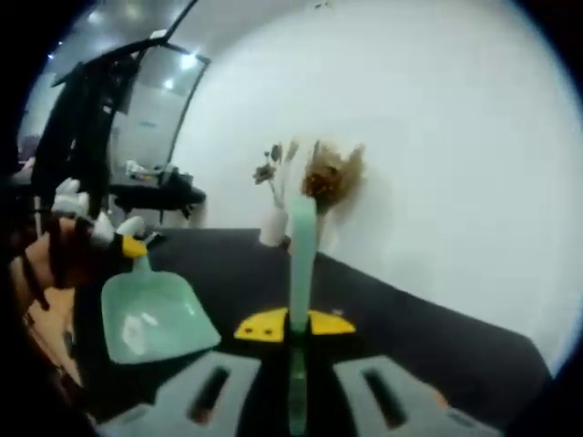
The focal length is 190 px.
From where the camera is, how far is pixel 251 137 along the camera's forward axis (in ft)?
3.001

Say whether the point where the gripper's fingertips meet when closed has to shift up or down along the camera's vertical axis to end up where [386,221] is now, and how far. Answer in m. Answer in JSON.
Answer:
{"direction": "up", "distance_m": 0.048}

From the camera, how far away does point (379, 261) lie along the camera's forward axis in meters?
0.544

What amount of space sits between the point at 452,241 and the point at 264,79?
1.191 metres

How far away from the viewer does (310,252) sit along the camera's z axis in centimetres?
7.8

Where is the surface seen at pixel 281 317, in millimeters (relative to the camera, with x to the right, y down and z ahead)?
(-10, 53, 94)

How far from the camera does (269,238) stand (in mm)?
577

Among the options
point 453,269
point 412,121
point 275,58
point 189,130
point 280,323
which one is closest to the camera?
point 280,323

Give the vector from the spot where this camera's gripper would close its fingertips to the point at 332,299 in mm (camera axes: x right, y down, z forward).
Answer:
(56, 107, 236)

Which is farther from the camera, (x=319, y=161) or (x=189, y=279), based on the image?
(x=319, y=161)

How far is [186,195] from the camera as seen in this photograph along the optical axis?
1.036 metres

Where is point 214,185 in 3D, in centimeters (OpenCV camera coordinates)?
(-53.2, -21.5, 111.3)

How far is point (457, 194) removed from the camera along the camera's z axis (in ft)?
1.311

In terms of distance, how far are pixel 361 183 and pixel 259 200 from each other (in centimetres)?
47.1

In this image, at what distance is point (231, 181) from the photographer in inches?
39.41

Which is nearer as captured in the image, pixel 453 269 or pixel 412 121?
pixel 453 269

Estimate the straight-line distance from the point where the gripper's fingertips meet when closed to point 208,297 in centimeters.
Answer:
21.1

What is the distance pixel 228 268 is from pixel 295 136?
600 millimetres

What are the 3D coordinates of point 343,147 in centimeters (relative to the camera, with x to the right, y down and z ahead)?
(15.5, -24.7, 61.9)

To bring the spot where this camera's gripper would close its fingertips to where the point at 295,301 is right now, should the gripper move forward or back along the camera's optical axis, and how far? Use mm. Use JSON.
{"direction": "back", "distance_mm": 45}

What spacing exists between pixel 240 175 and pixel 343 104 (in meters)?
0.614

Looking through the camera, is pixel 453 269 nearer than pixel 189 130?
Yes

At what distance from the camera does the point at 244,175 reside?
3.058ft

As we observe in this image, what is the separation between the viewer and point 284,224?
0.588m

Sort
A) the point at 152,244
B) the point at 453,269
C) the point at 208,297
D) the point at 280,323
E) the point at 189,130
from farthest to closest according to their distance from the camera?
1. the point at 189,130
2. the point at 453,269
3. the point at 152,244
4. the point at 208,297
5. the point at 280,323

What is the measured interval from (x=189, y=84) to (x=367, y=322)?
2676 millimetres

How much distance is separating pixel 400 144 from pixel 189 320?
657 mm
